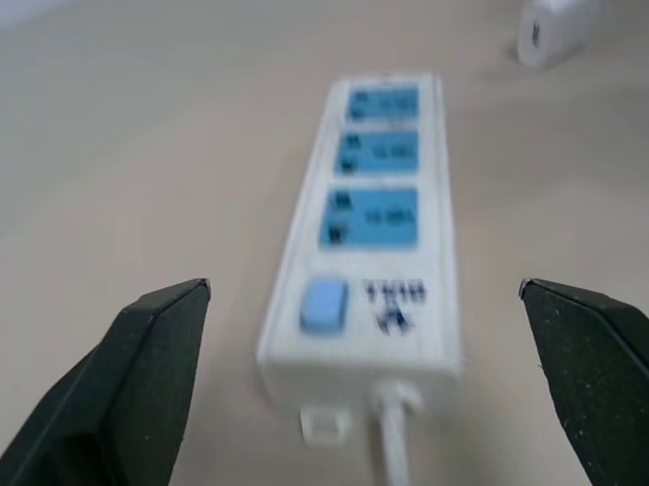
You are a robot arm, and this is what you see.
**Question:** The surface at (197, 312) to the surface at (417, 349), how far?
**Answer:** Roughly 5.4 cm.

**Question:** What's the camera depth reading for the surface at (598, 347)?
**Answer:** Roughly 7.6 cm.

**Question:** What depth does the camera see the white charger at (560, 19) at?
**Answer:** Roughly 27.7 cm.

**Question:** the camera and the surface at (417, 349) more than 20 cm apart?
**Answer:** Nope.

